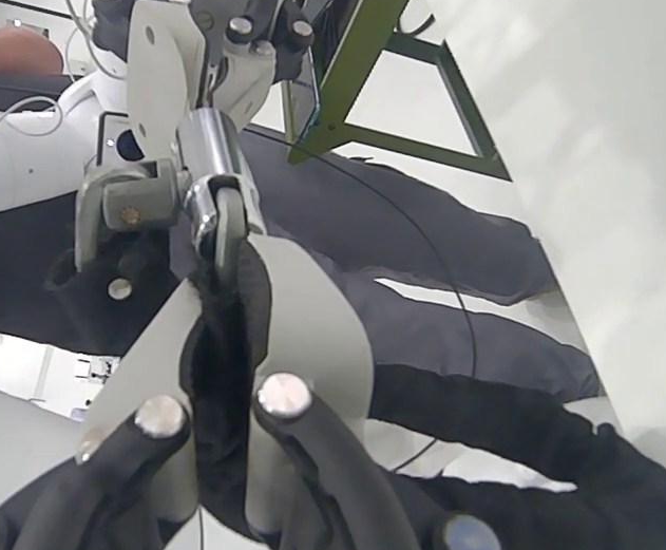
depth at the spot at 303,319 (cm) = 10.3
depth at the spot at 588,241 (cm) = 28.6
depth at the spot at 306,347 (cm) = 9.7
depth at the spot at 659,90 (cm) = 26.3
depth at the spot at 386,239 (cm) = 86.6
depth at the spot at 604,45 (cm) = 29.5
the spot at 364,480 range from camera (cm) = 7.2
